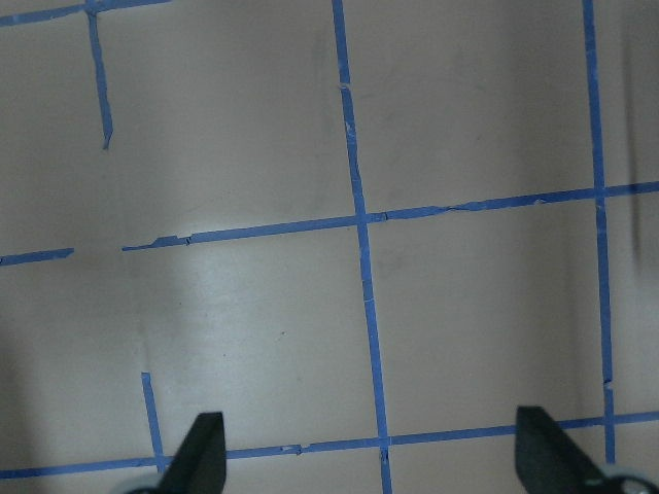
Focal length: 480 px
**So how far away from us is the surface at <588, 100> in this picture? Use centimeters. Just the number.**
46.5

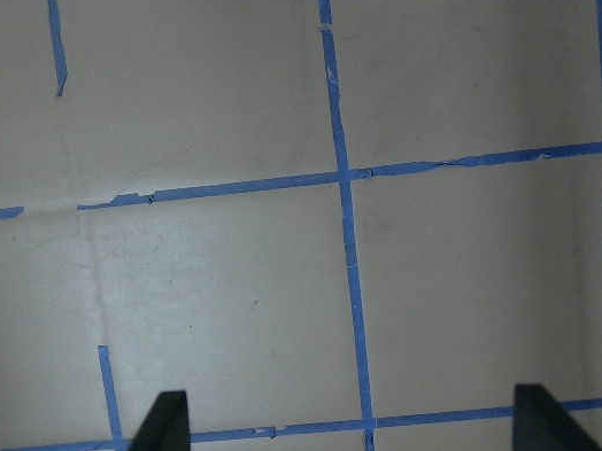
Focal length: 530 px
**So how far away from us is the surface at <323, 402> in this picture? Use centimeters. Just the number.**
51.9

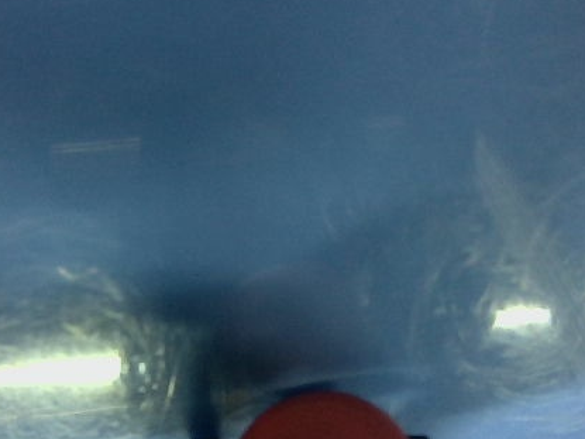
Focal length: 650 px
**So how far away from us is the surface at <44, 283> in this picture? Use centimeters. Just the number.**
10.7

